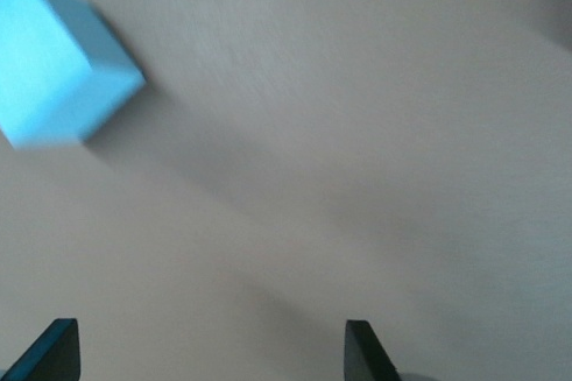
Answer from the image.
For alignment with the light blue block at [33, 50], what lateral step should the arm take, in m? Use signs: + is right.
-0.089
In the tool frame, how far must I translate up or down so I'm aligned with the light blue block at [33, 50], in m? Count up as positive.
0.117
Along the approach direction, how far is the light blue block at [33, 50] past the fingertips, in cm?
6.2
